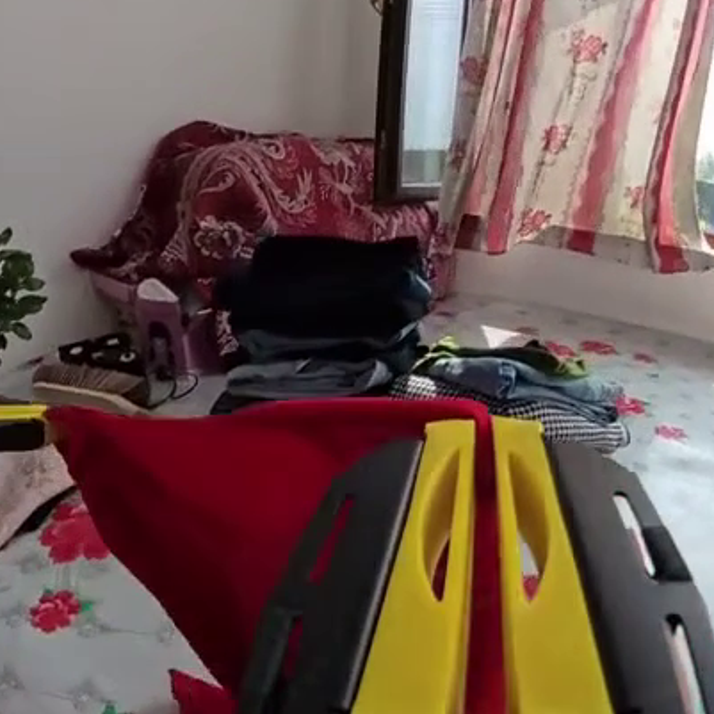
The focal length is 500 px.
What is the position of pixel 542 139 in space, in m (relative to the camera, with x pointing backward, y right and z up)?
(-1.921, 0.740, 0.940)

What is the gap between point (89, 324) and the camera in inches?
64.71

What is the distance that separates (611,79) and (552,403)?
164.9 cm

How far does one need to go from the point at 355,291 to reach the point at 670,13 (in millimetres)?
1854

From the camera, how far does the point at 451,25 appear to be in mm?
1977

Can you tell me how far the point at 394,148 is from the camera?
1.837 metres

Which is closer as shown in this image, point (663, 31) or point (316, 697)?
point (316, 697)

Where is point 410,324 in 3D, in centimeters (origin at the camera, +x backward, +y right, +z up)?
(-104.3, 11.0, 6.8)

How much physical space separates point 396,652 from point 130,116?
194.6cm

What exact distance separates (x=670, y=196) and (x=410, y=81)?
1135 mm

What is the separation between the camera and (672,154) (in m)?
1.659

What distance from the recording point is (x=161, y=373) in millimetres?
1469

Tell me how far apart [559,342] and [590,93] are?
1071mm

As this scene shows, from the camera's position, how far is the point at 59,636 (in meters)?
0.596

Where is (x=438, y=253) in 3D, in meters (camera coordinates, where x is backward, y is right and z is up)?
(-2.198, 0.355, 0.466)

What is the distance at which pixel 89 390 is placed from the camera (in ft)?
4.001

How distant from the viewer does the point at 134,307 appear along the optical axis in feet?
5.103

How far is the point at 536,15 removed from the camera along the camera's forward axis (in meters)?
1.785

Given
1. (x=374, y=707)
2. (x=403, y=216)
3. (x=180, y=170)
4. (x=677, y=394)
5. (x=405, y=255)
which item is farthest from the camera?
(x=403, y=216)

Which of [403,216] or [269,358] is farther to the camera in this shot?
[403,216]

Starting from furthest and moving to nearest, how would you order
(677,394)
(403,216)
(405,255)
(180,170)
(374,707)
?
(403,216)
(180,170)
(677,394)
(405,255)
(374,707)

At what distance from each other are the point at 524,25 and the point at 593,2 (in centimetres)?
31.3

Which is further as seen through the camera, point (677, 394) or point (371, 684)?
point (677, 394)
